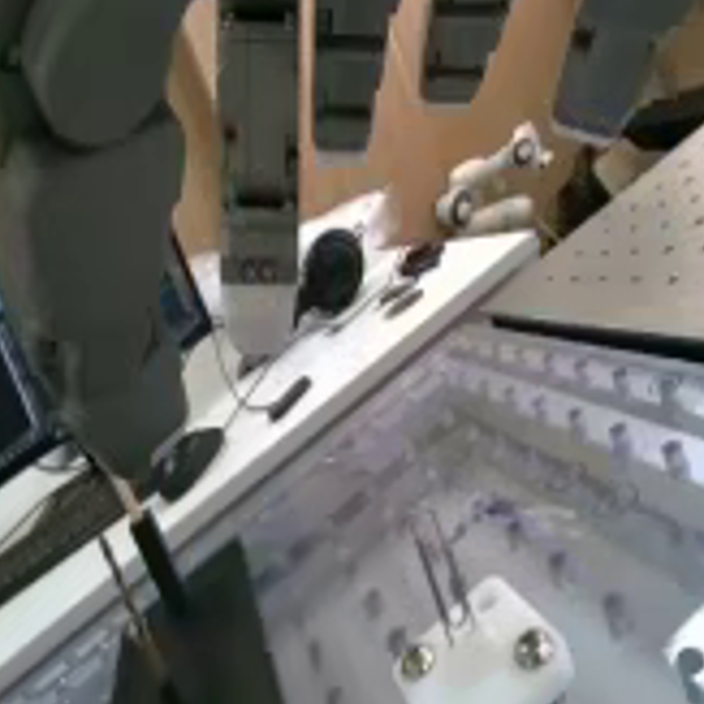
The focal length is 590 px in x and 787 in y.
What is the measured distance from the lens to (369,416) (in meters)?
0.371

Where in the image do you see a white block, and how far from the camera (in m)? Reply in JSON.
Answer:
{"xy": [485, 671], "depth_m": 0.161}

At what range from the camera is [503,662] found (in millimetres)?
160

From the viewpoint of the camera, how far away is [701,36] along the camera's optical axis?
2686 millimetres

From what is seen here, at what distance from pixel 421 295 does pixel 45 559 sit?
0.549 metres

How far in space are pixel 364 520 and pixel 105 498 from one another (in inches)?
25.31

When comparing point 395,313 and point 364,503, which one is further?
point 395,313

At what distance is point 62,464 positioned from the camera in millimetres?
1190

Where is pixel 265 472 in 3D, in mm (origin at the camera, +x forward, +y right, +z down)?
(662, -96, 100)

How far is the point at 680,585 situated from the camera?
6.24 inches

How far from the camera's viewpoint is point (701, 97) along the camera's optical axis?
2.337m

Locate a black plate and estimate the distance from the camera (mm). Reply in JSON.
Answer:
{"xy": [218, 675], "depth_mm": 229}

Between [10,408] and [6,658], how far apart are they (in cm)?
42.1

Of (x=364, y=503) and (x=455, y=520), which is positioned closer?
(x=455, y=520)

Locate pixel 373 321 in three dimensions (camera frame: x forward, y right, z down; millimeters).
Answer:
(829, 30, -33)

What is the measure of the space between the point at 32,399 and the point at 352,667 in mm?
892

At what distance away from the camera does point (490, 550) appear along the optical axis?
211 mm

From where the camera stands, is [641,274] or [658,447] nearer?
[658,447]

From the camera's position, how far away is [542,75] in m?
3.073
